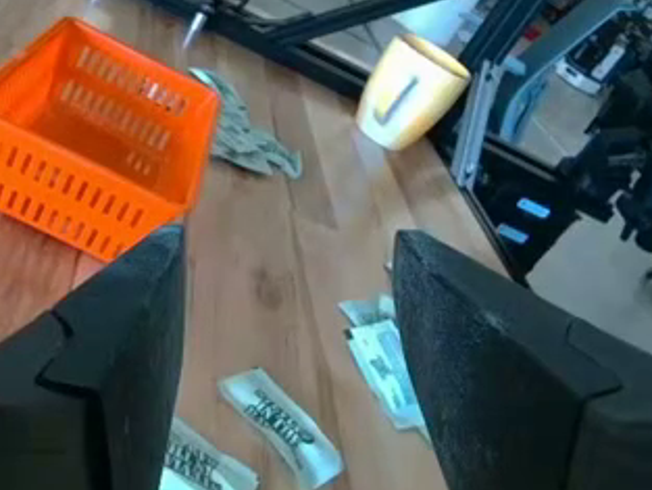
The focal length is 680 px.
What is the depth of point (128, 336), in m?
0.070
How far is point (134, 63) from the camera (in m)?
0.435
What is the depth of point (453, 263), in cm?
9.1
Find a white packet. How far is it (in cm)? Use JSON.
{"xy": [248, 390], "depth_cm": 31.7}
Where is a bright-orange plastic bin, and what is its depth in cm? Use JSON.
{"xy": [92, 132], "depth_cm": 44.0}
